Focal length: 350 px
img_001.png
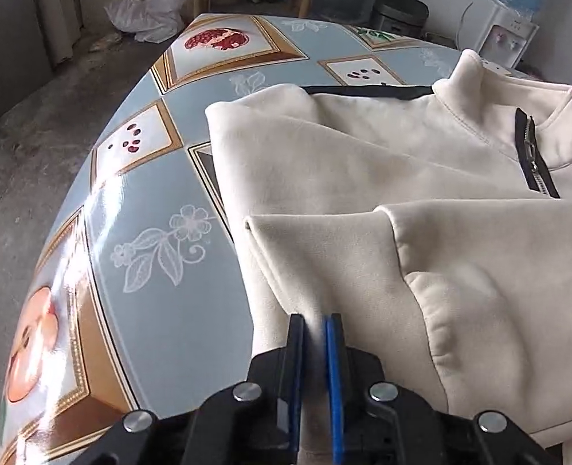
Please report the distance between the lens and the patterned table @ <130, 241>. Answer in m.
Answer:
0.173
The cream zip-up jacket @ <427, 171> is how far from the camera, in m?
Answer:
0.206
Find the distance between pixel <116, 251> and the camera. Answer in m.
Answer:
0.169
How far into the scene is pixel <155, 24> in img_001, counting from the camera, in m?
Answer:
1.101
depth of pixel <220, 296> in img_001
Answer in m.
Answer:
0.163
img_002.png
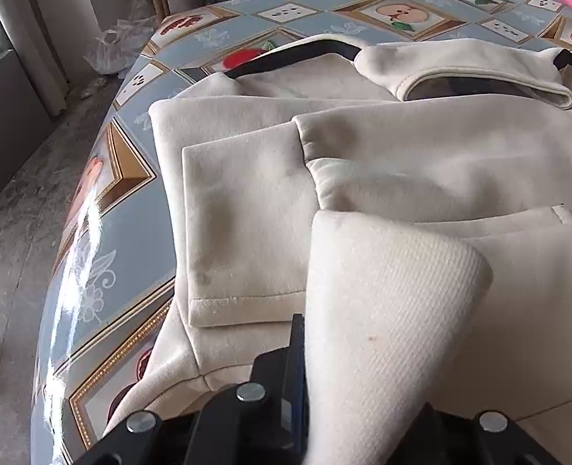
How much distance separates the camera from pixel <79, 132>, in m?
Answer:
1.105
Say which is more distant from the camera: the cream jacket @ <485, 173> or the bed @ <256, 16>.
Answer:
bed
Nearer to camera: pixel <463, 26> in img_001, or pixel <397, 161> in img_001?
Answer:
pixel <397, 161> in img_001
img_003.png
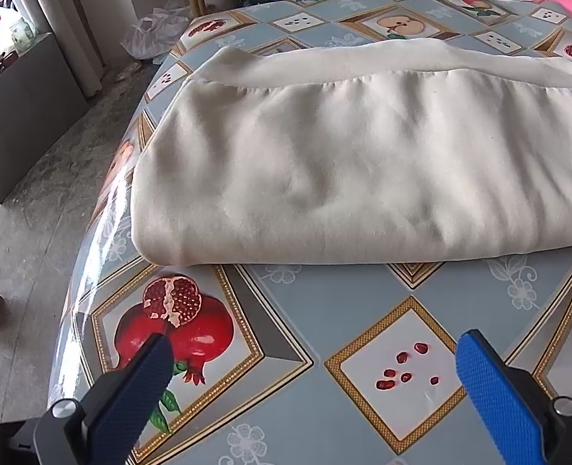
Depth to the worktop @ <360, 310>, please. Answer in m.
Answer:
0.204
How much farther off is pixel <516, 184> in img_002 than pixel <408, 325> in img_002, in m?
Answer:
0.111
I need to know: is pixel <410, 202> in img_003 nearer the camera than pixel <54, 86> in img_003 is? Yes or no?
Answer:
yes
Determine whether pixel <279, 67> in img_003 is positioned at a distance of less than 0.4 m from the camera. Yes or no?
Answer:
yes
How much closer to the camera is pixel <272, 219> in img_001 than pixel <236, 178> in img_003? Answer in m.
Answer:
0.086
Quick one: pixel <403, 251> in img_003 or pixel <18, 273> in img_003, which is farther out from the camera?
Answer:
pixel <18, 273> in img_003
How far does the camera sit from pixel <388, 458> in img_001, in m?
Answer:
0.068
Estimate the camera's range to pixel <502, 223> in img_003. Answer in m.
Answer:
0.187
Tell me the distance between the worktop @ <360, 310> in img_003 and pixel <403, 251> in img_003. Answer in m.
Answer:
0.043
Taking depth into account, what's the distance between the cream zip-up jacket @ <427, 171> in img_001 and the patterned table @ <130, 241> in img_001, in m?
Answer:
0.179
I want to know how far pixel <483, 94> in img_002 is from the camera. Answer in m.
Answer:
0.214
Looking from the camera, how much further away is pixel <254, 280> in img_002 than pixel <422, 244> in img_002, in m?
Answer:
0.080
